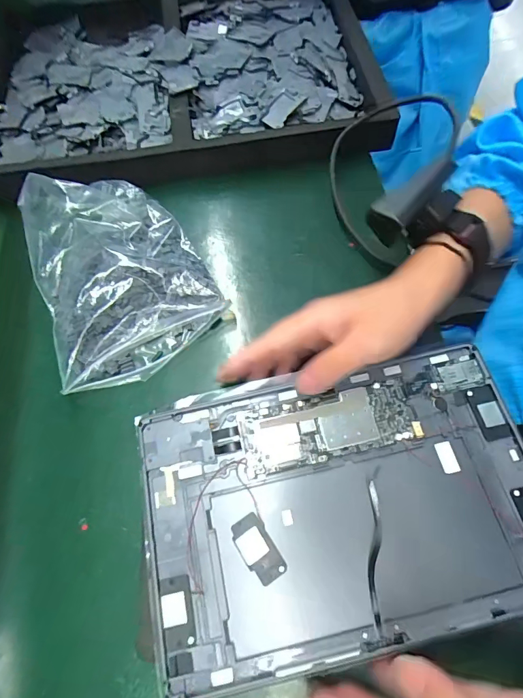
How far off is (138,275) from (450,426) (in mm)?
275

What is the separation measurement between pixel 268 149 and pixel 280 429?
0.281 m

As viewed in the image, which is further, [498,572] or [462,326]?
[462,326]

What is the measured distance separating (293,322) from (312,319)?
1.4 centimetres

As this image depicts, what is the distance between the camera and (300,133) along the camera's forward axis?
38.1 cm

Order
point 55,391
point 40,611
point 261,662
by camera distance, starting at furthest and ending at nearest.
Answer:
point 55,391 → point 40,611 → point 261,662

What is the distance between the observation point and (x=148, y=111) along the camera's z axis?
1.320 feet

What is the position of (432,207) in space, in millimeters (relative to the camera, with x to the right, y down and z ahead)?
(121, -100, 272)

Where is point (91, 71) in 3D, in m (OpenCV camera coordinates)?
(-0.185, -0.302, 0.419)

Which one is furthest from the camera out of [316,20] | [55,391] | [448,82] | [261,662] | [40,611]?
[448,82]

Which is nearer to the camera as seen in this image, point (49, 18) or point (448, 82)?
point (49, 18)

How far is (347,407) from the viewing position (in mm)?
277

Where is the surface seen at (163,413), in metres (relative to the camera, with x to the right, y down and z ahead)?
(-0.071, 0.047, 0.278)

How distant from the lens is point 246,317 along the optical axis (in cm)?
34.0

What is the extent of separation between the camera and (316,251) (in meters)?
0.370

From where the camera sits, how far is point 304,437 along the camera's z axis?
27.0 centimetres

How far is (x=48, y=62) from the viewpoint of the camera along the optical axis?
0.434 m

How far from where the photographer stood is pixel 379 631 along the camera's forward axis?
0.735ft

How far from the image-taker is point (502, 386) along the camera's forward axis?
29.2 centimetres

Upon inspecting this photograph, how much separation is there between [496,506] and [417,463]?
0.177ft

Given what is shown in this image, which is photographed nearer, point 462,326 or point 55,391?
point 55,391

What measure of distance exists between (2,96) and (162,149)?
20.7 centimetres

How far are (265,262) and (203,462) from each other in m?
0.191
